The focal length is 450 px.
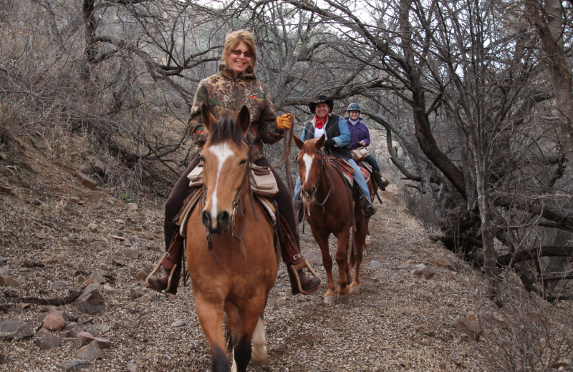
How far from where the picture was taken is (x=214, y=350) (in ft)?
10.4

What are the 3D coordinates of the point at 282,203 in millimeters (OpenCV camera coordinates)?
(-36, 161, 4164)

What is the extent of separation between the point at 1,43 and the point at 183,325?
233 inches

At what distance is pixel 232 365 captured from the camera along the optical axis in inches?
161

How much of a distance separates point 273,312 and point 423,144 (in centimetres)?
610

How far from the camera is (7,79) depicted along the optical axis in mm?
6598

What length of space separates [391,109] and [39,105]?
40.0 feet

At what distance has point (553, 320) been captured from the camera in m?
4.96

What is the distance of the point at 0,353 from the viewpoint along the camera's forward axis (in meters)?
3.93

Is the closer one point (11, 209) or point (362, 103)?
point (11, 209)

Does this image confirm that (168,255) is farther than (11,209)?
No

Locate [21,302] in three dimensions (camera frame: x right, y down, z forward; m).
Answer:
(-2.82, 1.25, 4.85)

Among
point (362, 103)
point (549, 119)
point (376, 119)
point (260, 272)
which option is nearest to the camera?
point (260, 272)

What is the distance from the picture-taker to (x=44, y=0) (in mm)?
8664

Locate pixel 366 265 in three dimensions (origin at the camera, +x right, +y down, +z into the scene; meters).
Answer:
(1.63, 1.63, 9.27)

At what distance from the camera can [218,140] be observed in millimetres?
3068

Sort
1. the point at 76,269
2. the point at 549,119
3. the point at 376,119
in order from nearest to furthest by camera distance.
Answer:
1. the point at 549,119
2. the point at 76,269
3. the point at 376,119

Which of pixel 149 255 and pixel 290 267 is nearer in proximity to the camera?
pixel 290 267

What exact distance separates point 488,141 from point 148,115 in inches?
305

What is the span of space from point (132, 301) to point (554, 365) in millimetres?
4629

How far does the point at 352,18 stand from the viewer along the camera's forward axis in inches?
327

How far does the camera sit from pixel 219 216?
273cm

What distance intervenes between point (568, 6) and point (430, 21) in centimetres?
190
